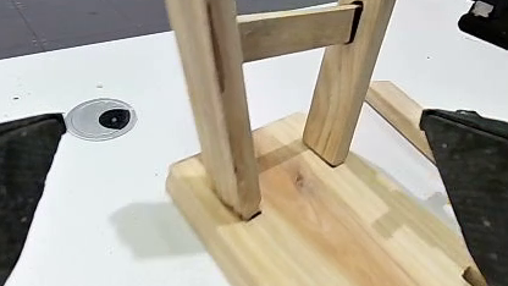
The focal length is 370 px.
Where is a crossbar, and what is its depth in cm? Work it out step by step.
Pixel: (296, 31)
Edges: (299, 9), (305, 50)
Apparent size = sqrt((305 - 299)**2 + (50 - 9)**2) = 41 px
True size ~ 2.6 cm
Distance from the camera = focal length * true size / apparent size = 370 * 2.6 / 41 = 23.5 cm
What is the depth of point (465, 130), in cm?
7.9
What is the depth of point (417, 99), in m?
0.45
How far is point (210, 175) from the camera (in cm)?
24.3
